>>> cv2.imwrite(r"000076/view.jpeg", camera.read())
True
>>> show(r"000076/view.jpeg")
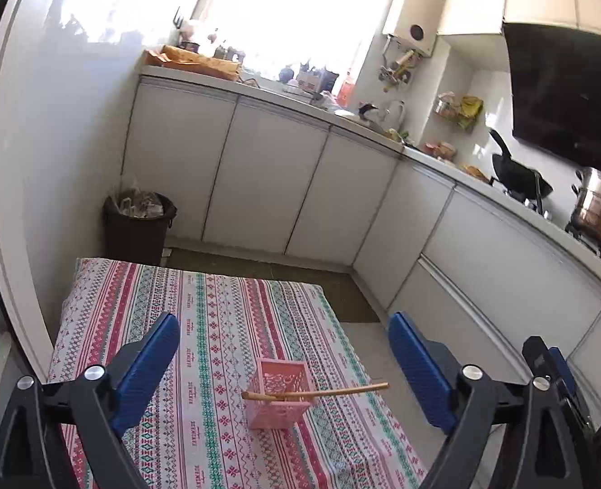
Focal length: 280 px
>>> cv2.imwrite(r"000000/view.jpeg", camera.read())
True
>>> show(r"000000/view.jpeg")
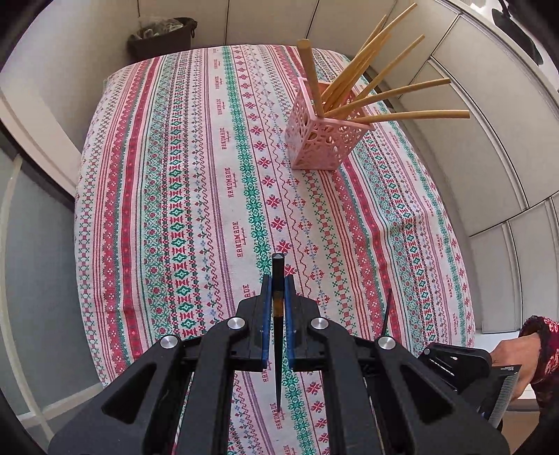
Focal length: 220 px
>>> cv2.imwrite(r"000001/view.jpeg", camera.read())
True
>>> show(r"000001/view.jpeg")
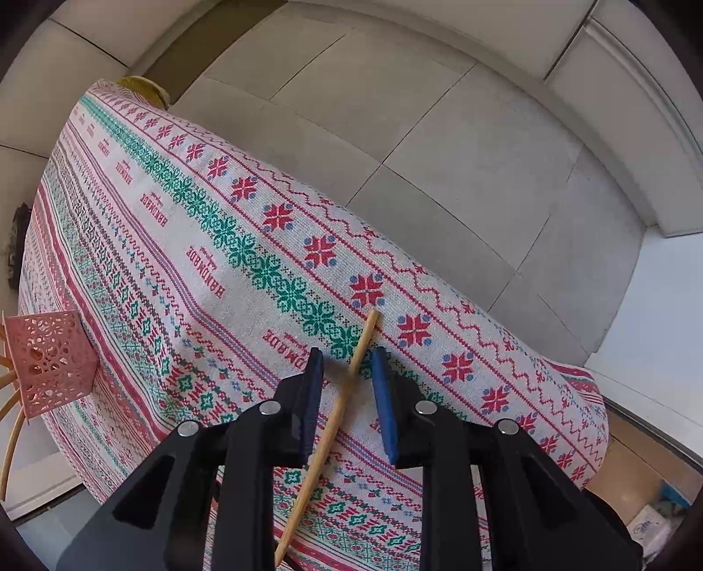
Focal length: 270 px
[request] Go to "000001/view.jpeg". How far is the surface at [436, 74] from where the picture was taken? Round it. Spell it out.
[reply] forty centimetres
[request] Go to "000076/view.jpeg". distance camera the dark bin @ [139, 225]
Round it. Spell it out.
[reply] eighty centimetres
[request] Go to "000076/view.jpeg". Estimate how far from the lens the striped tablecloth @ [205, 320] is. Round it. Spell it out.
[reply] fifty-one centimetres
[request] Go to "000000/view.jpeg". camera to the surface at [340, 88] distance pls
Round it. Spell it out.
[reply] twenty centimetres
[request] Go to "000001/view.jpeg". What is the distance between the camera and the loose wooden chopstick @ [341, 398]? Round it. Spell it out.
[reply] thirteen centimetres
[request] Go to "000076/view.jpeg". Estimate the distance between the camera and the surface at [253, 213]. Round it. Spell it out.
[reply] one hundred nineteen centimetres
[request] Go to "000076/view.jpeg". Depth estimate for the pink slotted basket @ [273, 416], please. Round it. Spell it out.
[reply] thirty-four centimetres
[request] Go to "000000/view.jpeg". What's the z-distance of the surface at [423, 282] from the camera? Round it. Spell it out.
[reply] twenty-six centimetres
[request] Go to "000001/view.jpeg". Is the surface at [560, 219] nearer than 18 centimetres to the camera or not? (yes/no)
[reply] no
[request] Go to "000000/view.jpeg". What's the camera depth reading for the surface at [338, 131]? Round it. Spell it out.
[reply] twenty-one centimetres
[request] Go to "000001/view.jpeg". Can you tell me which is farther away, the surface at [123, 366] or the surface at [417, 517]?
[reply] the surface at [123, 366]
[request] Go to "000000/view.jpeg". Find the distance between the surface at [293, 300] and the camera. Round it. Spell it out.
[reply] ten centimetres
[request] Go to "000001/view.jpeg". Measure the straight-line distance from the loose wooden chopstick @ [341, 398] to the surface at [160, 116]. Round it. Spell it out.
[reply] twenty-six centimetres
